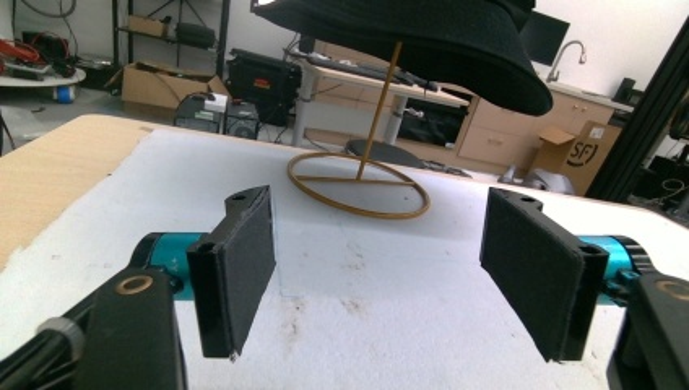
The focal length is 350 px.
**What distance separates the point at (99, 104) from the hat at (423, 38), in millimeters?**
~2794 millimeters

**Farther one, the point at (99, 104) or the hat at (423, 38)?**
the point at (99, 104)

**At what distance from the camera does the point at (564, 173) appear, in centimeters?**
~282.1 centimeters

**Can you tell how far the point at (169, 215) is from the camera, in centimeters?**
~25.5 centimeters

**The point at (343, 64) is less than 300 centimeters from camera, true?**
yes

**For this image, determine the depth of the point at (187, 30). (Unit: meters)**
~2.721 meters

